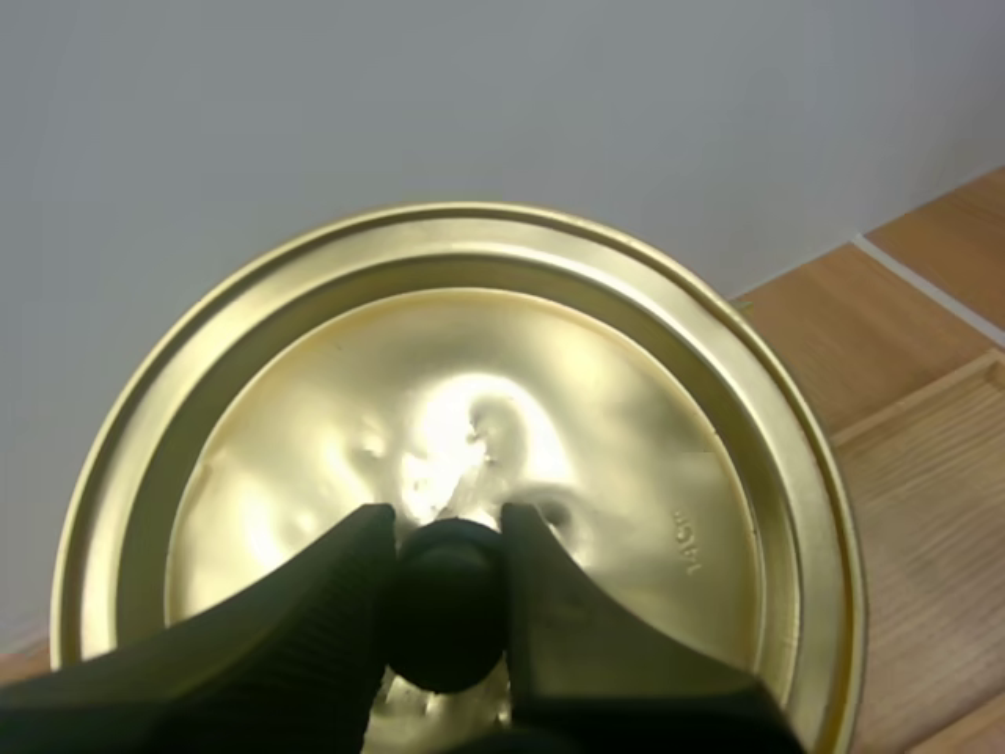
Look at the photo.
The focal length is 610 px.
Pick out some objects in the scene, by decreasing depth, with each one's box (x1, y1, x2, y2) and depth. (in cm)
- wooden board: [868, 168, 1005, 328], 51.0 cm
- wooden board: [740, 245, 992, 432], 46.8 cm
- wooden board: [834, 352, 1005, 752], 38.4 cm

